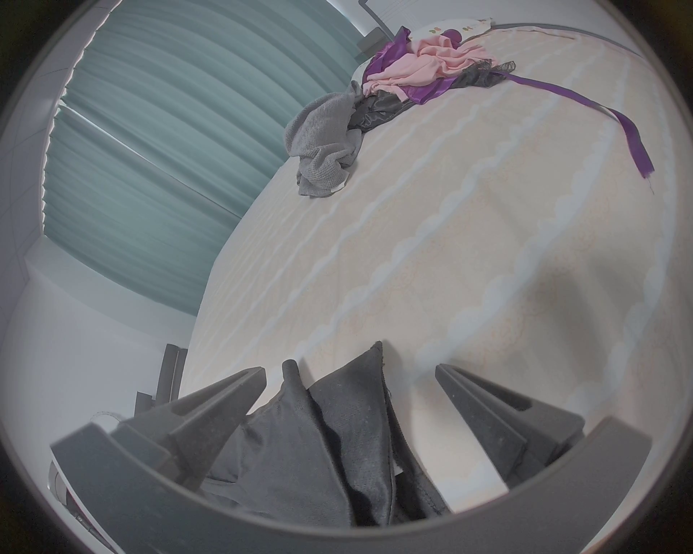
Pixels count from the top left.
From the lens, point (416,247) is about 145 millimetres away.
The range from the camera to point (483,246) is 108 millimetres.
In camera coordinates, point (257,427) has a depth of 170 millimetres.
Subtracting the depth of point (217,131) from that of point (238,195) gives 380 millimetres.
